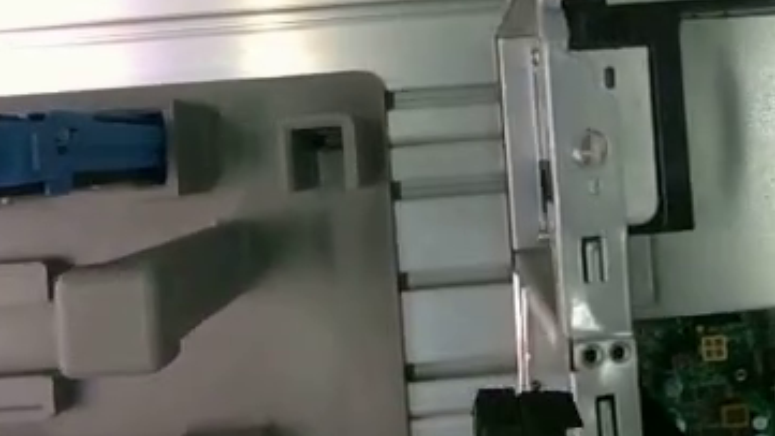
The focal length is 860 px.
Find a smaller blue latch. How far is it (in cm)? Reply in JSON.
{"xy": [56, 151], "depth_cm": 23.9}
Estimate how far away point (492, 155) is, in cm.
37.7
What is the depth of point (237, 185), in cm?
36.6
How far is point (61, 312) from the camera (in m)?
0.226
